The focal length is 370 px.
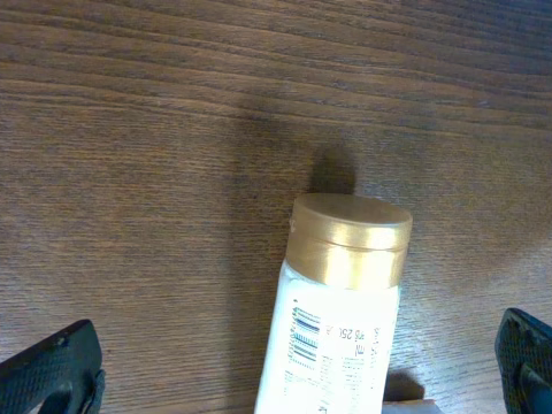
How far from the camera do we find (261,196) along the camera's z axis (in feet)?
0.552

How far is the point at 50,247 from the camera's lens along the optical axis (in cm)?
15.7

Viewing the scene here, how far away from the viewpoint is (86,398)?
9.0 cm

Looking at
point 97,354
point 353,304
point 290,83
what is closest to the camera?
point 97,354

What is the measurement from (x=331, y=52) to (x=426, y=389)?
0.650 ft

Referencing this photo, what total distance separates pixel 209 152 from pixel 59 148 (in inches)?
2.27

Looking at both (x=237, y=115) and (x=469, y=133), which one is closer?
(x=237, y=115)

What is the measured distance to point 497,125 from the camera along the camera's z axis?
7.15 inches

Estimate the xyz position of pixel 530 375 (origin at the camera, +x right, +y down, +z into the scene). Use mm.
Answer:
(50, 33, 70)

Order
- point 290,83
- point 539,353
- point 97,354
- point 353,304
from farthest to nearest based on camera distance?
point 290,83 > point 353,304 > point 97,354 > point 539,353

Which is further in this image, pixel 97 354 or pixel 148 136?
pixel 148 136

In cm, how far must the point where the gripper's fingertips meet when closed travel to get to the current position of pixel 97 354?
4.9

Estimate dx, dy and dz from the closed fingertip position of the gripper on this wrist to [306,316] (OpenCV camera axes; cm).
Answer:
(0.9, 0.8, 4.7)

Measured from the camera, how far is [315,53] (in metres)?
0.156

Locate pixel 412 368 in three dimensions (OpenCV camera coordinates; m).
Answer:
(0.080, 0.094, 0.214)

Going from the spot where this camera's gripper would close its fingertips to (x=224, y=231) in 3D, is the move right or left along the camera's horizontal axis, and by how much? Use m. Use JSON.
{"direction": "left", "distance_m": 0.026}

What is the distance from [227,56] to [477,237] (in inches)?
6.20

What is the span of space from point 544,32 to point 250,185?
15.9 cm

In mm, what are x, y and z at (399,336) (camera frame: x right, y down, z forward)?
(69, 72, 205)

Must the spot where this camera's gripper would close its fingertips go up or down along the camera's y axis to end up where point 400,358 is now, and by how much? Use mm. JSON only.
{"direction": "down", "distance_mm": 53}

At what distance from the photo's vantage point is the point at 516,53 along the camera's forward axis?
173 millimetres

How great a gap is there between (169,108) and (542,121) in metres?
0.183

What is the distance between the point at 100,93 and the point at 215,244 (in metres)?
0.077

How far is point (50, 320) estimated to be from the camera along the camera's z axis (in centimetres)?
16.5

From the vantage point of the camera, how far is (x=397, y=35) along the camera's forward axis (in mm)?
160

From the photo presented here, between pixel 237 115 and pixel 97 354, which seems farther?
pixel 237 115

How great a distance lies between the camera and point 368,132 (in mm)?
170
